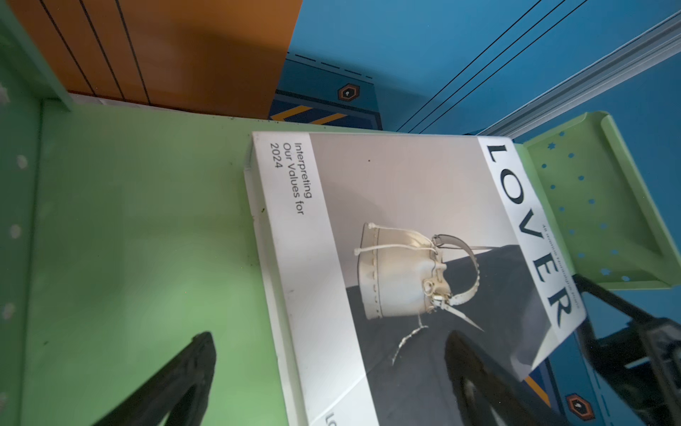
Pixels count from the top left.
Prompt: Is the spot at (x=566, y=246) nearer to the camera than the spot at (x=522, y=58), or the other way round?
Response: The spot at (x=566, y=246).

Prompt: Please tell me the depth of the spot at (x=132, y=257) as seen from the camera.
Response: Approximately 121 mm.

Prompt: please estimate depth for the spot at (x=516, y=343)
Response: Approximately 172 mm.

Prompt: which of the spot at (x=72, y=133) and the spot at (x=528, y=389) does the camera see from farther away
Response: The spot at (x=72, y=133).

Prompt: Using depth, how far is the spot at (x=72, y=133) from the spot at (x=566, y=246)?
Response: Approximately 510 mm.

